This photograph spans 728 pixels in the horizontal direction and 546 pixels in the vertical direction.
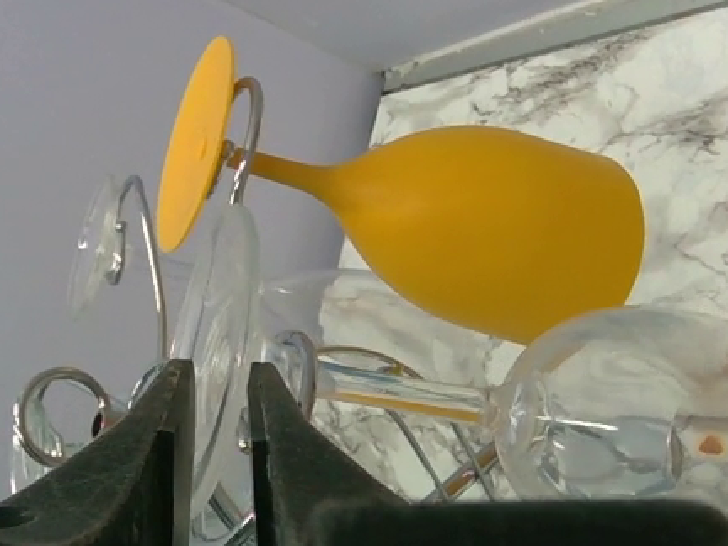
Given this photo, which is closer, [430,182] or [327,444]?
[327,444]

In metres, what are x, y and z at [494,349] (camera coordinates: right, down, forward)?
(0.097, 0.059, 0.579)

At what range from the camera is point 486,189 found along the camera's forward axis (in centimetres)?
26.7

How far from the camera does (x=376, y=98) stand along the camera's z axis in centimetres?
85.4

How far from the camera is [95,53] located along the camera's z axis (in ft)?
2.179

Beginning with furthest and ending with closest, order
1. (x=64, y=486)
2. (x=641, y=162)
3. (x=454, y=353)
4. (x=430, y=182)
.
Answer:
(x=454, y=353) → (x=641, y=162) → (x=430, y=182) → (x=64, y=486)

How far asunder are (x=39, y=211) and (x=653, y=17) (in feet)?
1.715

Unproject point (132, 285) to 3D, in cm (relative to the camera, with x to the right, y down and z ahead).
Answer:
(-22.9, 1.2, 69.6)

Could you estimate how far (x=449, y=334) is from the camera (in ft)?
2.049

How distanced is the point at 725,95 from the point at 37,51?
0.545m

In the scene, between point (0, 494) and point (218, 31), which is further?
point (218, 31)

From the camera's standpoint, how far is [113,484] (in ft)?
0.264

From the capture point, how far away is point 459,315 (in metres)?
0.288

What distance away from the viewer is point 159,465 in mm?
91

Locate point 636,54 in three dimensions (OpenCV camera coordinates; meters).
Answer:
(0.188, -0.154, 0.551)

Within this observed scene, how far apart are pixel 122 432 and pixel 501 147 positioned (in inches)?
8.13

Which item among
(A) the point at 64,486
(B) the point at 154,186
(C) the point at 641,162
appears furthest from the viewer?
(B) the point at 154,186

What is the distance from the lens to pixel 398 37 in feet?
2.465

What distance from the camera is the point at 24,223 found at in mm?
633

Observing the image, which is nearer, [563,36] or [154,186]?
[563,36]

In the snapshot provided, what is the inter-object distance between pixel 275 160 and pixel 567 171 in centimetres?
10.7

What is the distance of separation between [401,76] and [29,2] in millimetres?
382

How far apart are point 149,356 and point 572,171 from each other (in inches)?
20.82
